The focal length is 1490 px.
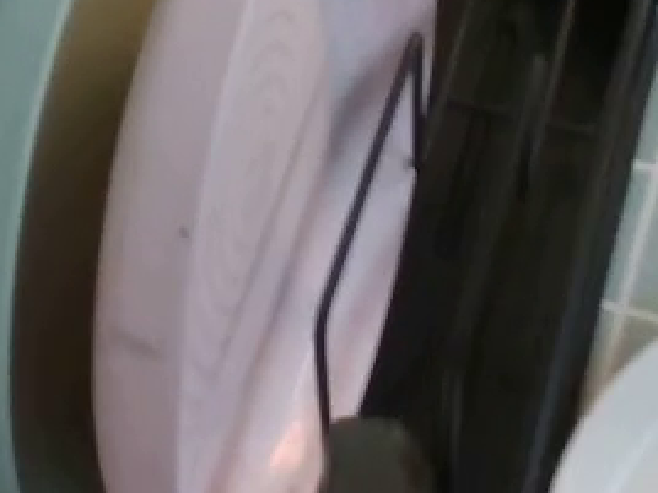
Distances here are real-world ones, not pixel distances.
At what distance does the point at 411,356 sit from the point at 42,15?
0.198 metres

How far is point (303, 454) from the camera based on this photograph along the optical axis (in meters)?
0.366

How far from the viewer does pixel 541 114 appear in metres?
0.455

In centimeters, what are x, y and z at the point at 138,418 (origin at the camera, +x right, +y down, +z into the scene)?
(-3.4, 3.1, 26.6)

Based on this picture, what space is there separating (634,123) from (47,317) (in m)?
0.248

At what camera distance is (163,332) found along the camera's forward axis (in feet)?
0.841

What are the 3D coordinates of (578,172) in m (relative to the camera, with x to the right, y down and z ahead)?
(0.074, -0.022, 0.450)

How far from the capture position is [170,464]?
0.270 m

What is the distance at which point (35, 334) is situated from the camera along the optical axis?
279 millimetres

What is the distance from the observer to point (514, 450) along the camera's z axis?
0.404 m

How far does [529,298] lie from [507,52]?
91 mm

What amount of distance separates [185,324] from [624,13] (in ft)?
0.866

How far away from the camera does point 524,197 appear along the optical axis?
0.446m

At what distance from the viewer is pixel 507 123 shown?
46.4 cm

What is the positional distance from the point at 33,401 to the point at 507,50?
0.244m

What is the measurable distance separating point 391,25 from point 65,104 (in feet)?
0.403

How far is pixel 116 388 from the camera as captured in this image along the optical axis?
0.264 metres

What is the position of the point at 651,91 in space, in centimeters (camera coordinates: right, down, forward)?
(10.3, -5.0, 48.8)
